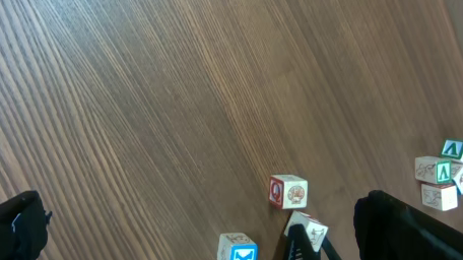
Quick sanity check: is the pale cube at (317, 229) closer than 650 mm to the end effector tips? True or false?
true

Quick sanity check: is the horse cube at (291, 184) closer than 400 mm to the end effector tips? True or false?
true

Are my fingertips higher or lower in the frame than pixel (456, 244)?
higher

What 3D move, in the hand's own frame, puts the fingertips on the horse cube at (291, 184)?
right by 93 mm / down by 171 mm / forward by 202 mm

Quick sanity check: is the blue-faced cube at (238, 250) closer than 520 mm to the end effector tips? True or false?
true

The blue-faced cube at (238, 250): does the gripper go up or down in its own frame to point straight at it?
down

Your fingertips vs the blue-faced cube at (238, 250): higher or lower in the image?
higher

